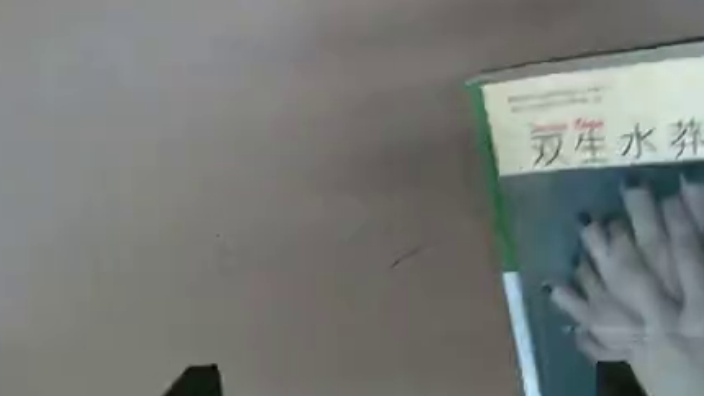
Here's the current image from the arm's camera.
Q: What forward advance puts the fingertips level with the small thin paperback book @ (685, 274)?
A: 6.7 inches
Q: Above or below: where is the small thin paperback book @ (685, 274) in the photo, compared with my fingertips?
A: above
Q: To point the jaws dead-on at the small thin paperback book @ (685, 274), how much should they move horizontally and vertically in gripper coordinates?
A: right by 5.1 inches, down by 1.3 inches
